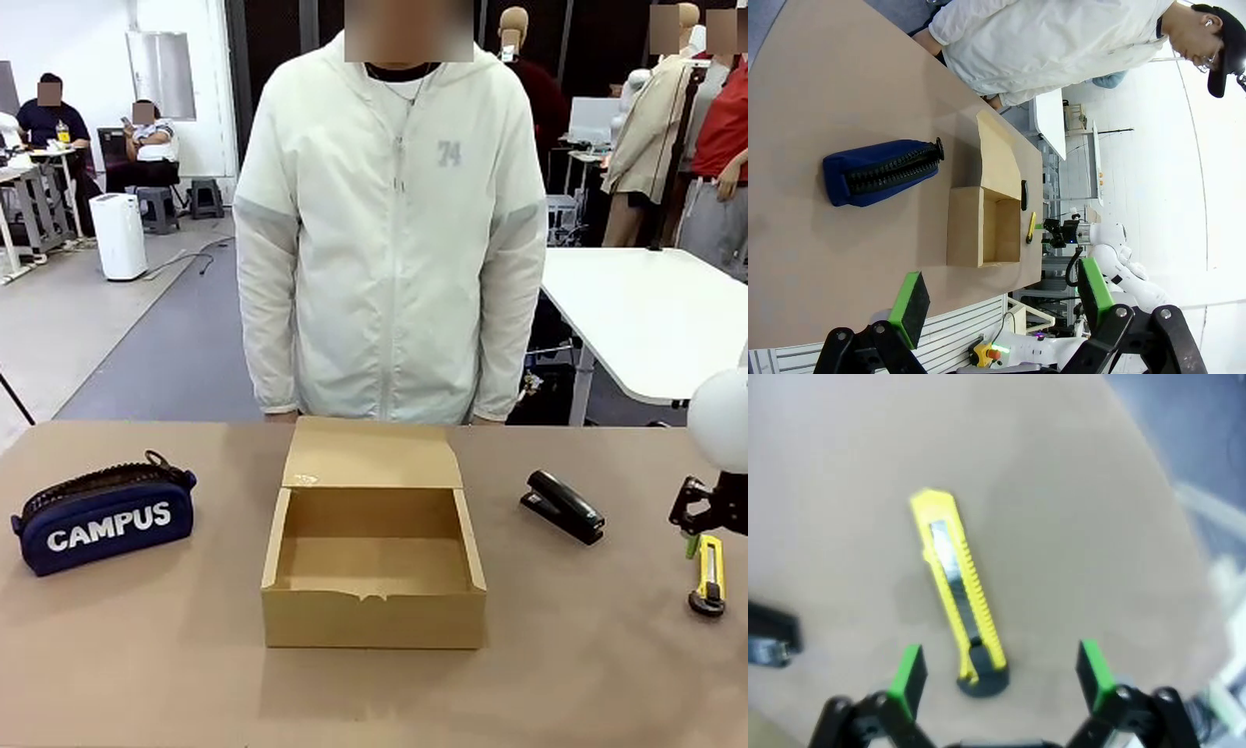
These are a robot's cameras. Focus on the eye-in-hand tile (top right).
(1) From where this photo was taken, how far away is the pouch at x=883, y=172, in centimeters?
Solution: 36.4 centimeters
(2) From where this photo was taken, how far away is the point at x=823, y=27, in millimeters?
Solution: 342 millimeters
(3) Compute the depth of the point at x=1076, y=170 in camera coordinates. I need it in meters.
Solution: 4.268 meters
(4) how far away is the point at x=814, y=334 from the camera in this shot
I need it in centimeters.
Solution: 31.3 centimeters
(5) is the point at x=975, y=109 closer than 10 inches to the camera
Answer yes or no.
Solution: No
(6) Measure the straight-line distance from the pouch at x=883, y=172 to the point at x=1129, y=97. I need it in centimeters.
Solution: 482.8 centimeters
